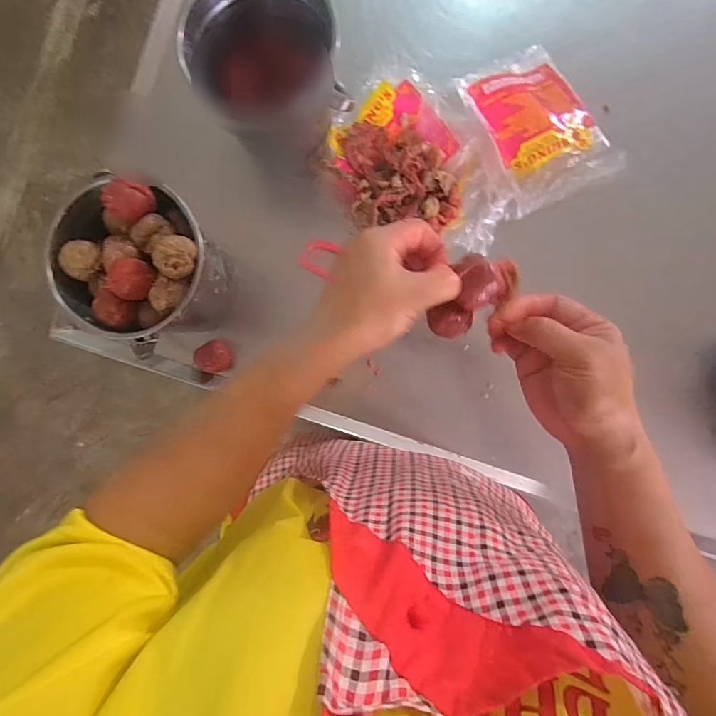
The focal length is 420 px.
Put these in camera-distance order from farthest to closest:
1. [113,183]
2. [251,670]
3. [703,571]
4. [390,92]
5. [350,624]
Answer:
[390,92] → [113,183] → [703,571] → [350,624] → [251,670]

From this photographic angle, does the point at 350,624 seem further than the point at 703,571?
No

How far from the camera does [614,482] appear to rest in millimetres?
287

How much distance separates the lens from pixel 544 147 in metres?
0.43

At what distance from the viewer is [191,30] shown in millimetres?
353

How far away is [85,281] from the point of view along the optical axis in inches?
13.85

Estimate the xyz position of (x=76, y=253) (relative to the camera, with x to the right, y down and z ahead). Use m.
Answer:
(-0.234, -0.087, 0.339)

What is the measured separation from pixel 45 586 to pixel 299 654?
0.465ft

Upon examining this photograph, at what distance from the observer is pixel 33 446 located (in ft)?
4.35

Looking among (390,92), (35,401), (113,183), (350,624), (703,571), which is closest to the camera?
(350,624)

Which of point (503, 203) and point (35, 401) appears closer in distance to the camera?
point (503, 203)

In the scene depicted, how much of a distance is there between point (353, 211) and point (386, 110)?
10.9 cm

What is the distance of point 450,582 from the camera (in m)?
0.23

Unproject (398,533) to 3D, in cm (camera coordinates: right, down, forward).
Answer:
(2.4, 10.4, 25.2)

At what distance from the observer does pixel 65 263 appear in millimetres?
343

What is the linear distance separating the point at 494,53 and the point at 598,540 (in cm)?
48.3

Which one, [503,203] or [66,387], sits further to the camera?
[66,387]

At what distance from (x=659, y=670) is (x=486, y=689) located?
187 millimetres

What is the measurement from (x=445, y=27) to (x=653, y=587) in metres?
0.56

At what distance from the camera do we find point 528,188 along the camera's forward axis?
448 mm

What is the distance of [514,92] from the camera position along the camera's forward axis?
0.42 metres

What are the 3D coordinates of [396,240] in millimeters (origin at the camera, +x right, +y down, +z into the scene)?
(25, -77, 274)

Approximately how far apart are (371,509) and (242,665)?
12.9cm
